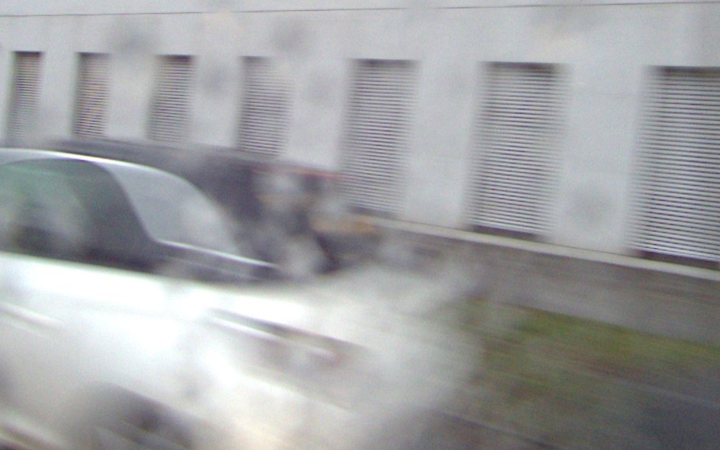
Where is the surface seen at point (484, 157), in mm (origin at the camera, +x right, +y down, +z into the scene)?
(2227, -1190, 12224)

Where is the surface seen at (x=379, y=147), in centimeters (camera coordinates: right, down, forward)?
(36, -148, 1312)

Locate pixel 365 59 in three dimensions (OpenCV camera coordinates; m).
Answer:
(0.10, -3.15, 13.01)

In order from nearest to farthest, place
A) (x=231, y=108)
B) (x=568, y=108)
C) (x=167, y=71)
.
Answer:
(x=568, y=108), (x=231, y=108), (x=167, y=71)

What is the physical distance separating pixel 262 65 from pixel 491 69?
16.5ft

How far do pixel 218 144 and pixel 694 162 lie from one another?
917cm

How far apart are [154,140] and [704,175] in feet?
37.5

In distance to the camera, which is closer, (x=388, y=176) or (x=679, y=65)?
(x=679, y=65)

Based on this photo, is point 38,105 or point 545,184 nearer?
point 545,184

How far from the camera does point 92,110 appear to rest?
16541mm

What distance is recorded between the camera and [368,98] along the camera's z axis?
1322 cm

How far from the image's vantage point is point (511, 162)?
12.0 meters

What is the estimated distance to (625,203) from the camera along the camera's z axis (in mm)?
11059

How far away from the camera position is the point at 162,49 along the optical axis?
50.3ft

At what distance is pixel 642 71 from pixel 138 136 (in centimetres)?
1093

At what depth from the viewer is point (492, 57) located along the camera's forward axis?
39.2 ft

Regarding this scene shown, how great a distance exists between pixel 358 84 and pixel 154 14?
575 cm

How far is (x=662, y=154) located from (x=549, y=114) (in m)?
1.85

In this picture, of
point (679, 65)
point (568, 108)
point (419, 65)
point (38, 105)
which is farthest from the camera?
point (38, 105)

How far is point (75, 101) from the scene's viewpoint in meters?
16.8

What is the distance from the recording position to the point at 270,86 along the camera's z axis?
14251mm

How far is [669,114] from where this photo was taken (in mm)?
10947

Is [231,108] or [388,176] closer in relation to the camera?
[388,176]
